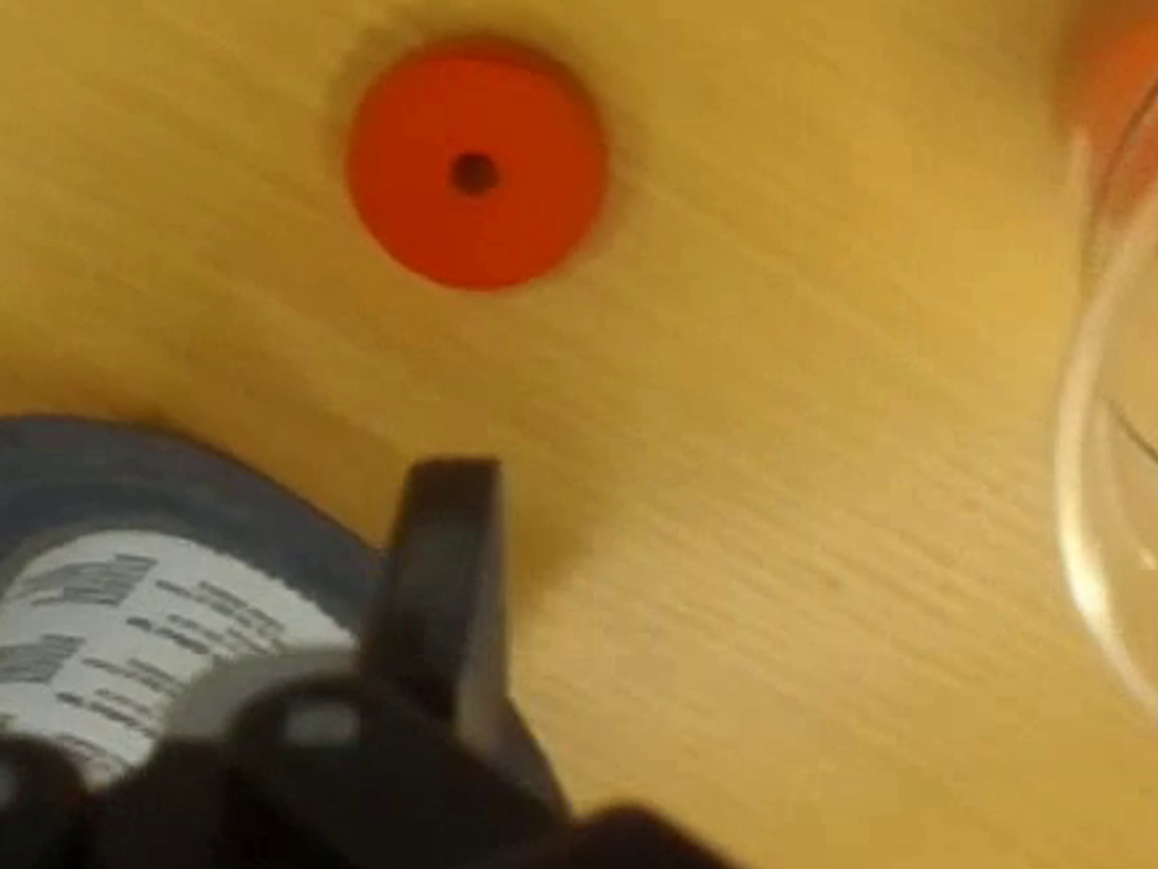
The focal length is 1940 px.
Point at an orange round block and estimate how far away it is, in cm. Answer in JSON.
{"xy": [475, 123], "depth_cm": 27.2}
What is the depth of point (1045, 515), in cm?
31.3
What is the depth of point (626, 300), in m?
0.296
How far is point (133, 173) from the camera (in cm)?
28.5
